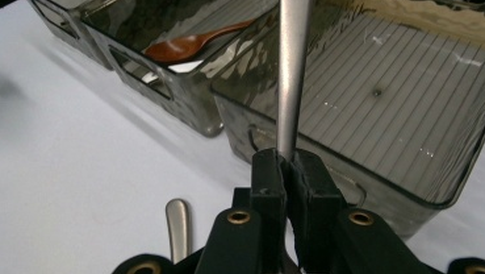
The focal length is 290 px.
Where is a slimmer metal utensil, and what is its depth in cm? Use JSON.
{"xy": [178, 219], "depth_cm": 21.7}
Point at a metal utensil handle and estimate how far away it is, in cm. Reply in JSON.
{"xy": [288, 81], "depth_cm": 8.4}
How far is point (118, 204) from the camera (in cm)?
23.5
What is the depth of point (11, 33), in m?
0.420
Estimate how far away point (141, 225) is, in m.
0.222
